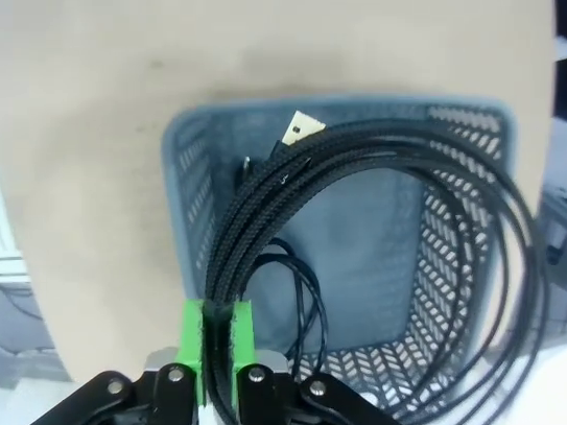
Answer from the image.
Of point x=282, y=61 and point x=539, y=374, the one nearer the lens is point x=282, y=61.
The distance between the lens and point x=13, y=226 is 329 mm.
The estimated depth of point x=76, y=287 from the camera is 361 mm.
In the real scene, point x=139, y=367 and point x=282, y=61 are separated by 369 mm, point to point.
